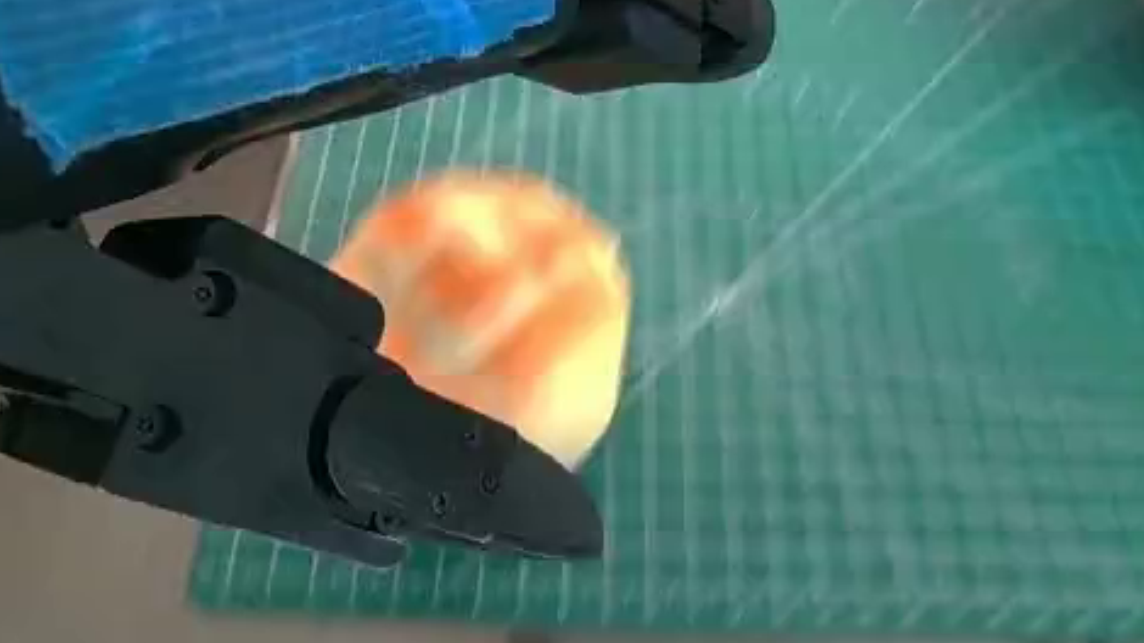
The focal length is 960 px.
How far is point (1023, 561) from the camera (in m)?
0.214
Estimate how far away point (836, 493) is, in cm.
22.3
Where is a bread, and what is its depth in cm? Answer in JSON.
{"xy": [497, 283], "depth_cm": 20.0}
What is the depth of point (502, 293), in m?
0.199
